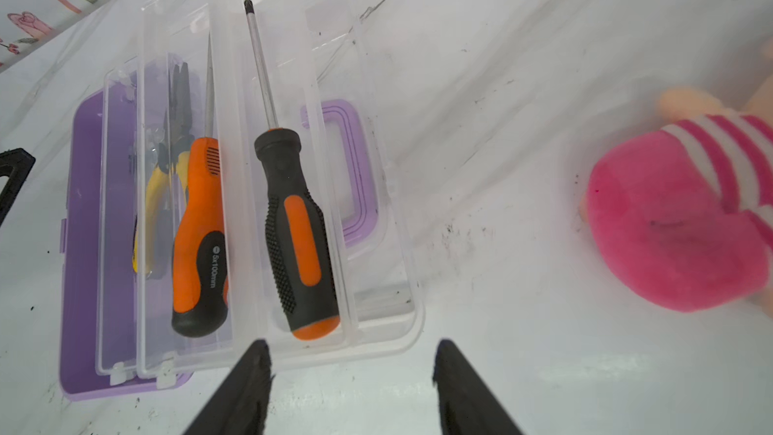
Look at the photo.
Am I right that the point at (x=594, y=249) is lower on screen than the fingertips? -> no
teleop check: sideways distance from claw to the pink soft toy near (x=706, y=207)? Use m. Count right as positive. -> 0.167
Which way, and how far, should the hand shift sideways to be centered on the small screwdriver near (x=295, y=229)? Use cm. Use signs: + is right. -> -2.3
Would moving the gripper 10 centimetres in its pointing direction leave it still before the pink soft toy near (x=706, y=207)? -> no
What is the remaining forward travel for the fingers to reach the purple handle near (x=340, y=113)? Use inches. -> 9.4
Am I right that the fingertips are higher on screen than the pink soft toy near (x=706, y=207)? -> no
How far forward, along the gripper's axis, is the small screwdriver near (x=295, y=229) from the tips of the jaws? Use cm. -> 6.1
